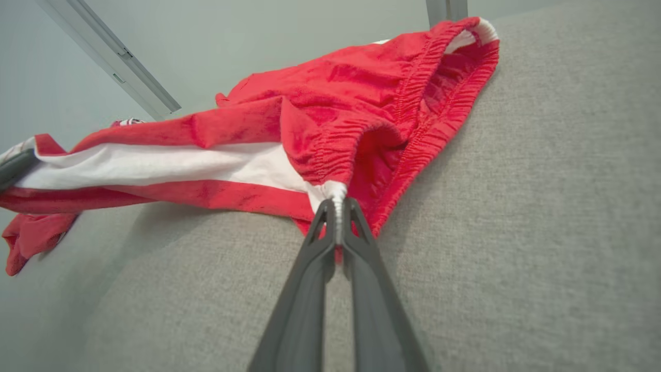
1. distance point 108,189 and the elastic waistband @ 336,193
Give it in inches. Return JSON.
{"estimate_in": 7.6}
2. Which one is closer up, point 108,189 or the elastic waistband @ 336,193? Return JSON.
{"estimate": "elastic waistband @ 336,193"}
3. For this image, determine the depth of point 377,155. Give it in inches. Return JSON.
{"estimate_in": 5.8}
